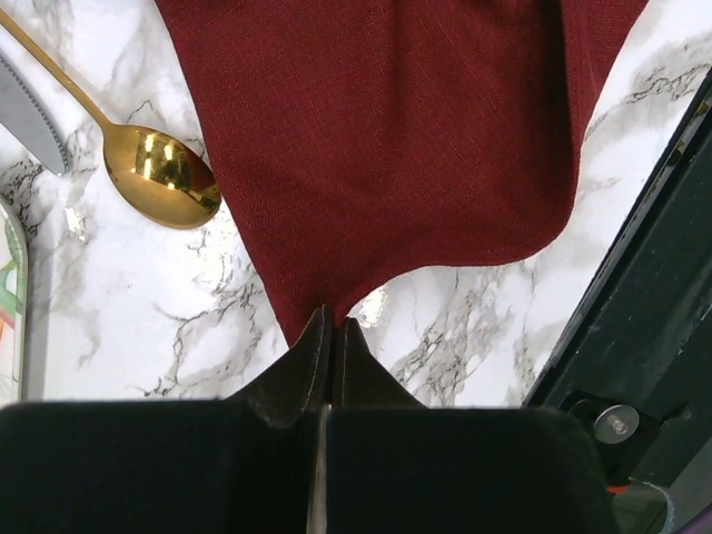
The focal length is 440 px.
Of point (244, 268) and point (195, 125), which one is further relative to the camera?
point (244, 268)

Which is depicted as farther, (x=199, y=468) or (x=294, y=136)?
(x=294, y=136)

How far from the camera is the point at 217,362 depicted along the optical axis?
0.246 m

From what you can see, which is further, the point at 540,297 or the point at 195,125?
the point at 540,297

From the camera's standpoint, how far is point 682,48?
0.210 m

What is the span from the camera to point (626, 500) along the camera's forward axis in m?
0.309

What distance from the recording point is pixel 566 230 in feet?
0.778

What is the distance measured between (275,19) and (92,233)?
13.5 centimetres

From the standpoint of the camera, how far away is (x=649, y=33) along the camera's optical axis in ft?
0.677

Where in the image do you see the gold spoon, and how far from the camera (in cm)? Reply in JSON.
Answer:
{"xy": [161, 171], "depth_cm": 19.9}

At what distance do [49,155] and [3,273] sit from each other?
0.066 metres

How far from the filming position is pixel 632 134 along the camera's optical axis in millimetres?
222

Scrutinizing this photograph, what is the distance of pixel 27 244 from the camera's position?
0.214 meters

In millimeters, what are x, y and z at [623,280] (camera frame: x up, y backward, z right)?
(-5, -250, 153)

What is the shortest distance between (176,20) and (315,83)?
6.4cm

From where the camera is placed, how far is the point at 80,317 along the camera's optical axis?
0.752 feet

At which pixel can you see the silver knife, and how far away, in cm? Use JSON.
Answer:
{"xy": [28, 111], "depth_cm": 19.3}

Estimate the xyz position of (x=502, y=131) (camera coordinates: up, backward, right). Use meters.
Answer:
(0.068, -0.209, 0.069)

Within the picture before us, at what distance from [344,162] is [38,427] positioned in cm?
18.2
